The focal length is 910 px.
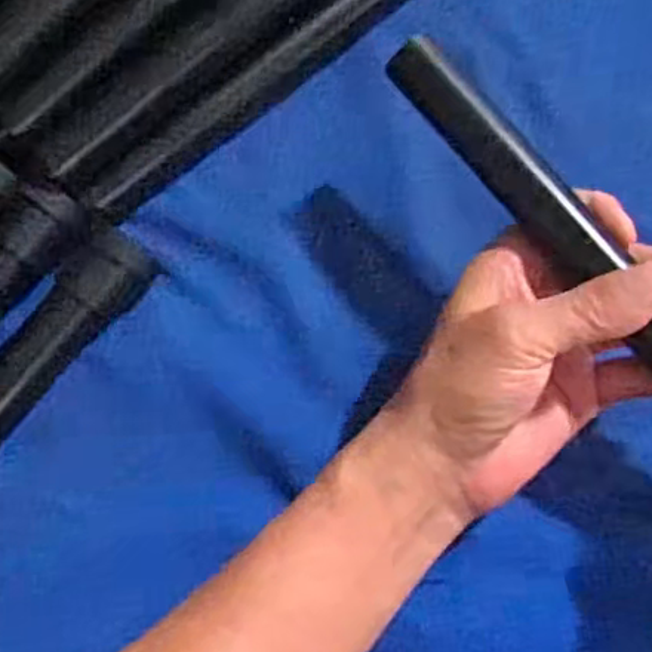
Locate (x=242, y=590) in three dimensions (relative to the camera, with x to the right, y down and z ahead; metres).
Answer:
(-0.031, 0.099, 0.345)

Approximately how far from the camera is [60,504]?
39.4cm

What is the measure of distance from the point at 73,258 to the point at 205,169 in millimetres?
71

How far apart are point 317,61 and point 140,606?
10.19 inches

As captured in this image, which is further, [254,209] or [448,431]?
[254,209]

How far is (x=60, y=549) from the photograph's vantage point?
15.39 inches

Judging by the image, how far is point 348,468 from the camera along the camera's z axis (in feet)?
1.150

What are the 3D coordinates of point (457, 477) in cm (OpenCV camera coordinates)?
(5.1, 5.9, 35.1)

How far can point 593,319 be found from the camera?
1.072 feet

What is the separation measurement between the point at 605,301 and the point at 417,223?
0.398 feet

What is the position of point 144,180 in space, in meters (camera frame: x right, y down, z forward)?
(-0.080, -0.065, 0.410)

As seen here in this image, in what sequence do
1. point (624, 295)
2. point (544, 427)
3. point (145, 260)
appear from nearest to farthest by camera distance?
point (624, 295) < point (544, 427) < point (145, 260)

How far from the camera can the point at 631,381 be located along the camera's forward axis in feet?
1.211

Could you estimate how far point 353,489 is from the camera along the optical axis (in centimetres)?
34.8

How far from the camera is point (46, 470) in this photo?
396 mm

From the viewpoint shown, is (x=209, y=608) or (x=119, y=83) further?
(x=119, y=83)

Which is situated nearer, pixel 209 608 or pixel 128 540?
pixel 209 608

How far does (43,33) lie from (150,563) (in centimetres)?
23.0

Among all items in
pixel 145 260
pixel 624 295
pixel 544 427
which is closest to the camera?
pixel 624 295

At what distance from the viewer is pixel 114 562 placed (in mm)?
390

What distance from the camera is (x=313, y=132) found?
1.433ft

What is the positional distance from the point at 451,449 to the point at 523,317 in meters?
0.058

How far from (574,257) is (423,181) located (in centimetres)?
10.1
